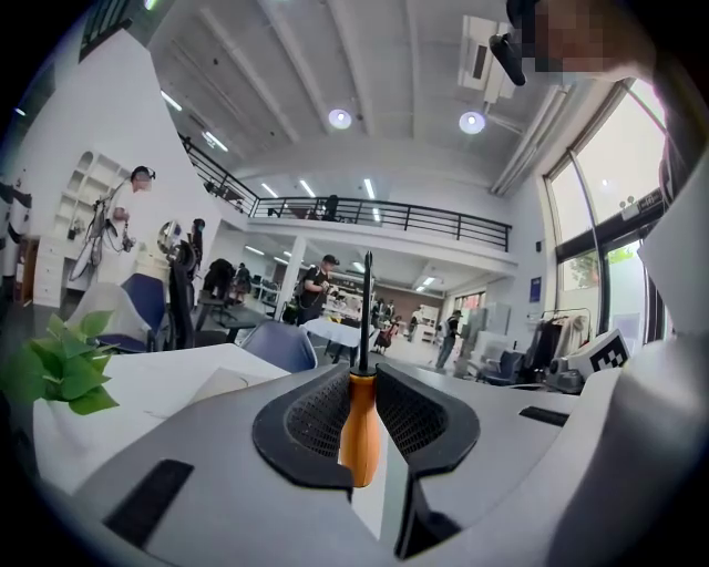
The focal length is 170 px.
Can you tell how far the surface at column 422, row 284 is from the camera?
About 16.5 ft from the camera.
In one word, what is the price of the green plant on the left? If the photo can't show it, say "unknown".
Unknown
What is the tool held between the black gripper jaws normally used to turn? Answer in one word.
Screws
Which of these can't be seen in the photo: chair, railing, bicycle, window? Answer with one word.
Bicycle
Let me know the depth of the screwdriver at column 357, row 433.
Estimated at 0.3 ft.
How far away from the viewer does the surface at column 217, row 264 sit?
Depth: 7.6 ft.
